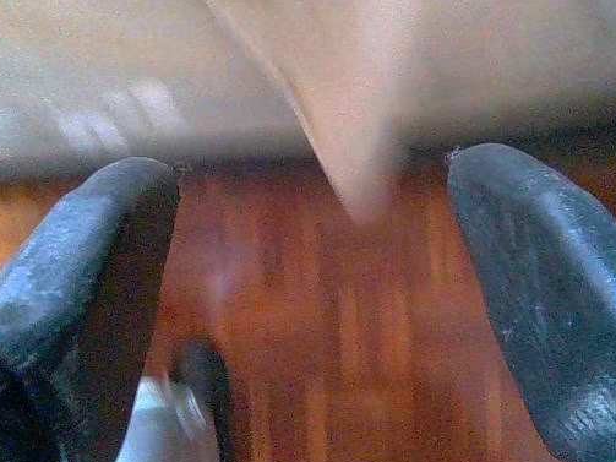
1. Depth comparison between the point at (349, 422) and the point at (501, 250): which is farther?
The point at (349, 422).
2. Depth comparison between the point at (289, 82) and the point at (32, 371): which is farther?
The point at (289, 82).
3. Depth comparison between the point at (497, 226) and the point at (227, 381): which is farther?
The point at (227, 381).
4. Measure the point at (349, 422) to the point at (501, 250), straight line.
About 0.658 metres.
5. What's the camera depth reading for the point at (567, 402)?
About 0.064 metres.
